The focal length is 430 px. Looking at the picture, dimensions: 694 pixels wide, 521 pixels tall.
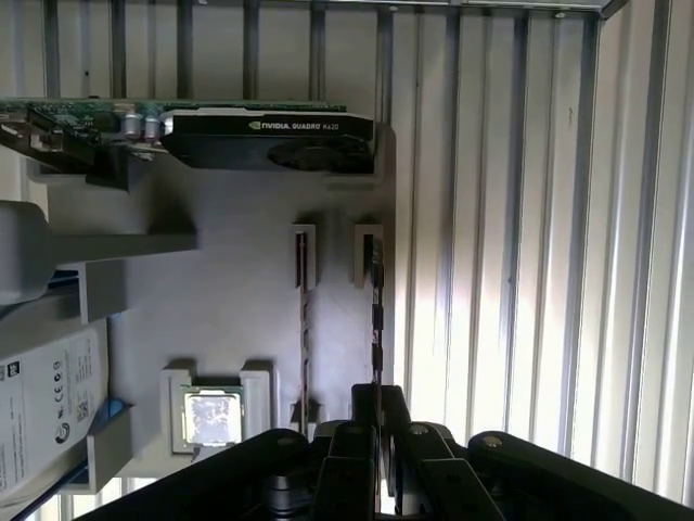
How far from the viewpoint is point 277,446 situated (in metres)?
0.106

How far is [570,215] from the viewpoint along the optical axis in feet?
0.831

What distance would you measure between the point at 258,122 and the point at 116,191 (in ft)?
0.403

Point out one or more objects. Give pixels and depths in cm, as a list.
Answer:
- processor (211, 417): 24.8 cm
- slatted counter (521, 272): 25.6 cm

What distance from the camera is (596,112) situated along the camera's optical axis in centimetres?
24.7

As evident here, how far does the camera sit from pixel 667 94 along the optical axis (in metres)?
0.247

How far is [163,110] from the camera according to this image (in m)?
0.175

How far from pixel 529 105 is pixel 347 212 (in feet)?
0.402

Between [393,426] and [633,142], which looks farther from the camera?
[633,142]

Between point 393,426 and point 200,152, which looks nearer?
point 393,426

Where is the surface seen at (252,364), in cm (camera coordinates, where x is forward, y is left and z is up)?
(25.3, 5.7, -5.8)

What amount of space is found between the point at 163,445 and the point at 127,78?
21.8cm

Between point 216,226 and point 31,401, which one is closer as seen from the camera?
point 31,401

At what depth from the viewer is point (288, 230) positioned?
24.6cm

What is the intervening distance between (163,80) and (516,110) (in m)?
0.206

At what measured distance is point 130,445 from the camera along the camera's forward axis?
0.258m

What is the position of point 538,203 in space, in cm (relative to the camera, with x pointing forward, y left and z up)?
(25.2, -11.3, 3.6)

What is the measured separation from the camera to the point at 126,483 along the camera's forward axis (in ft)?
0.886
